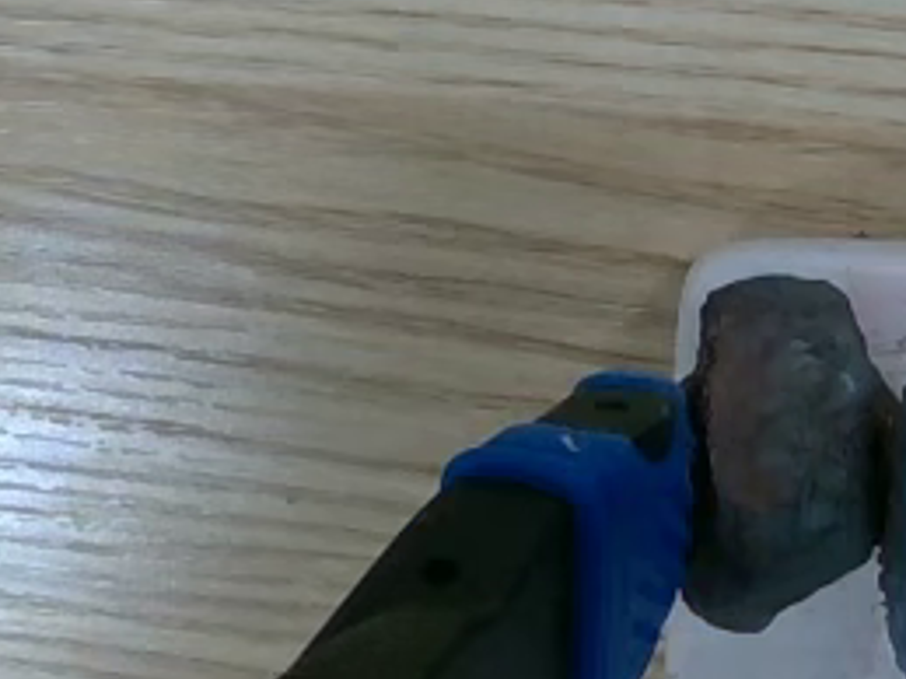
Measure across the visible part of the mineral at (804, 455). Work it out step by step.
True size ≈ 1.9 cm
Endpoints: (700, 453), (885, 457)
Size in pixels = √((885 - 700)² + (457 - 453)²) = 185 px
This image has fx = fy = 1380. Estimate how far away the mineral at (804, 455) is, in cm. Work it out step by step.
Depth = focal length × true size / size in pixels = 1380 × 1.9 / 185 = 14.2 cm
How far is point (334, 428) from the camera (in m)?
0.137
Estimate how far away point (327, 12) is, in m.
0.121
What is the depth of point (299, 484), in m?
0.140
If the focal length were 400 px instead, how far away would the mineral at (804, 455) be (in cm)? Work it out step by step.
Depth = focal length × true size / size in pixels = 400 × 1.9 / 185 = 4.1 cm
